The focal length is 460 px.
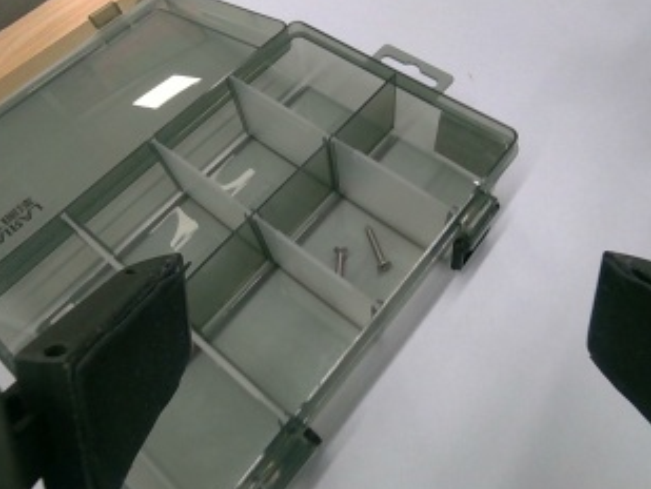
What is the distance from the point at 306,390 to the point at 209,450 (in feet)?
0.143

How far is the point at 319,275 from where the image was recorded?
0.176 metres

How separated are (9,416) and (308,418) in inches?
4.26

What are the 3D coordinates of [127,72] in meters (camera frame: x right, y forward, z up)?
(-0.119, 0.279, 0.104)

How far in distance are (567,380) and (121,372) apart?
17.3cm

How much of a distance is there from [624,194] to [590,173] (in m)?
0.018

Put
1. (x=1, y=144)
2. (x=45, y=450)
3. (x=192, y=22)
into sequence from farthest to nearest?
(x=192, y=22) → (x=1, y=144) → (x=45, y=450)

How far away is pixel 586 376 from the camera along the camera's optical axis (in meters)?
0.179

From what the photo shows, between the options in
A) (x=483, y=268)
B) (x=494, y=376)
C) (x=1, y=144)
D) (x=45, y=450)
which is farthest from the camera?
(x=1, y=144)

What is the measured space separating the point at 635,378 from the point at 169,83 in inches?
10.61

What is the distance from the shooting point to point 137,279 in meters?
0.079

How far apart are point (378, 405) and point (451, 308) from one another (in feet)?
0.171

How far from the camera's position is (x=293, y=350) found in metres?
0.195

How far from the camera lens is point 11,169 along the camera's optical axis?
25.1 cm

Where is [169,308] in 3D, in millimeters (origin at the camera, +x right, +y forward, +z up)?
(-27, 81, -11)

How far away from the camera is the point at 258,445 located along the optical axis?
0.180m

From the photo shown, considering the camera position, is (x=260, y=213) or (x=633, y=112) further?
(x=633, y=112)

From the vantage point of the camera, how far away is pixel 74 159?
0.826 ft

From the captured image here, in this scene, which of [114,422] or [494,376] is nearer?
[114,422]

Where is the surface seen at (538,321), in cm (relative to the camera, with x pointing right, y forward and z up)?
(9.1, 19.1, -3.3)

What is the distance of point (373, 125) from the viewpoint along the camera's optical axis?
0.723 ft

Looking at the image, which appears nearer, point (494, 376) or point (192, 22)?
point (494, 376)

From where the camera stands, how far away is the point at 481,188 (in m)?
0.178
